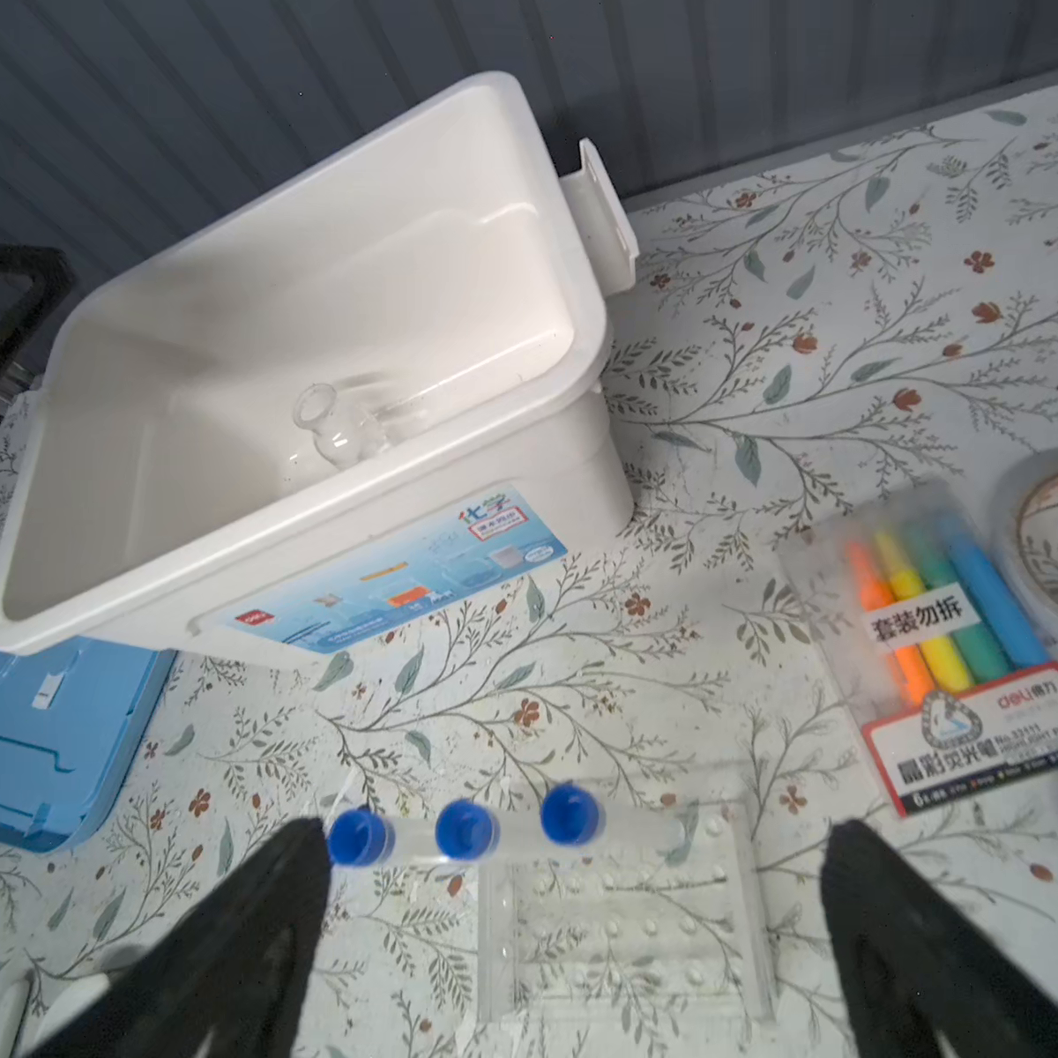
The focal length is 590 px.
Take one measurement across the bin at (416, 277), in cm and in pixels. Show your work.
True size ≈ 34.3 cm
Opposite edges: (5, 523), (633, 272)
Apparent size = sqrt((633 - 5)^2 + (523 - 272)^2) = 676 px
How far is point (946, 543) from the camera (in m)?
0.308
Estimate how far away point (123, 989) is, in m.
0.061
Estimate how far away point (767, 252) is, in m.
0.443
